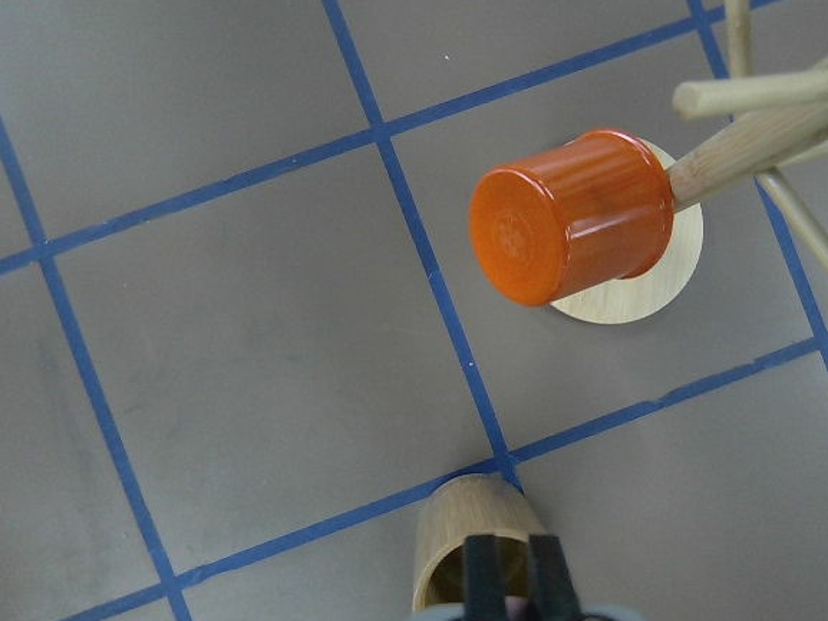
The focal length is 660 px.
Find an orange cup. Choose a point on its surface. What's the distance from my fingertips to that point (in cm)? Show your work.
Where the fingertips would meet: pixel (512, 581), depth ≈ 16.0 cm
Orange cup: pixel (568, 218), depth ≈ 28.2 cm
Forward = object depth − fingertip depth = 28.2 − 16.0 = 12.2 cm
Right of the fingertips ≈ 3.2 cm
Down from the fingertips ≈ -10.9 cm
Straight-line distance = √(forward² + right² + down²) = √(12.2² + 3.2² + (-10.9)²) = 16.7 cm
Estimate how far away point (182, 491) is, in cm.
44.4
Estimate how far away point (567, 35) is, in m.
0.456
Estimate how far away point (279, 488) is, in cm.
44.7
